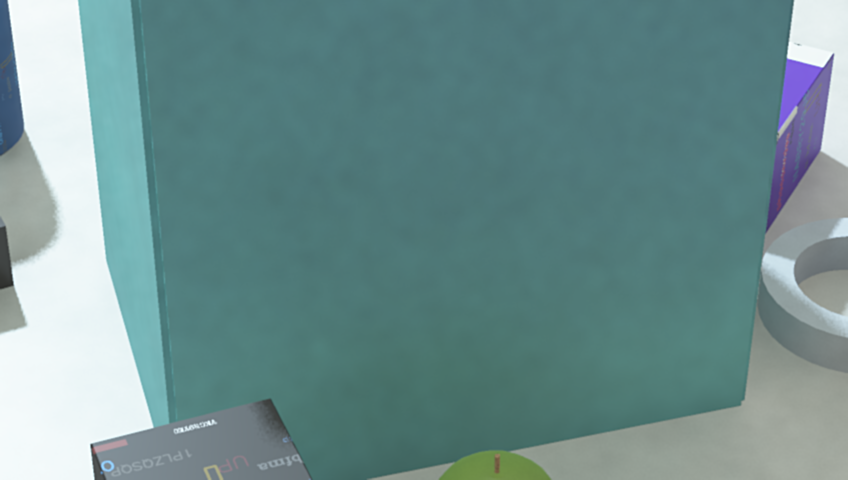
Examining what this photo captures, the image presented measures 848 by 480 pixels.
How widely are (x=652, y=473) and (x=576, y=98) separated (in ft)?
0.71

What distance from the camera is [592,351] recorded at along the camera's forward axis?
3.453 ft

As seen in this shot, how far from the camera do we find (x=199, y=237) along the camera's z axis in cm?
94.3

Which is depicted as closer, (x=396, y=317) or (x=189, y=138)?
(x=189, y=138)

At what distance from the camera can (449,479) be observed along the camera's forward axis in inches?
38.64

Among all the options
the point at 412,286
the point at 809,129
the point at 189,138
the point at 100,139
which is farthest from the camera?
the point at 809,129

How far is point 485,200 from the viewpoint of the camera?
0.98 meters

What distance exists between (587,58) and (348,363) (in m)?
0.19

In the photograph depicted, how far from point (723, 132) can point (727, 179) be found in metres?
0.03

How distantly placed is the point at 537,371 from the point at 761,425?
0.13 m

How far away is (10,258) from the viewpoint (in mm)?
1175

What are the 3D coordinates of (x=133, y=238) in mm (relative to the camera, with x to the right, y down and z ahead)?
(-142, -1, 1025)

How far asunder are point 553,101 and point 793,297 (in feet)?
0.83

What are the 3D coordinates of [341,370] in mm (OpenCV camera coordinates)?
(-40, 63, 1012)

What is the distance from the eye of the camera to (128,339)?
1.15m

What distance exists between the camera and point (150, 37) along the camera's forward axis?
876 mm

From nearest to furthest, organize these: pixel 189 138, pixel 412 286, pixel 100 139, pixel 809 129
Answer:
pixel 189 138, pixel 412 286, pixel 100 139, pixel 809 129

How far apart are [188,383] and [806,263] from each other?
0.39m

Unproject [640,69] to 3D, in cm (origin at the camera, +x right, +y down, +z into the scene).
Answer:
(9.9, -7.8, 95.8)

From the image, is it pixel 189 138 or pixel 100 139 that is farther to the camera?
pixel 100 139

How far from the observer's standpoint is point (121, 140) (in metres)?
1.00

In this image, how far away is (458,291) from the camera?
1004 millimetres
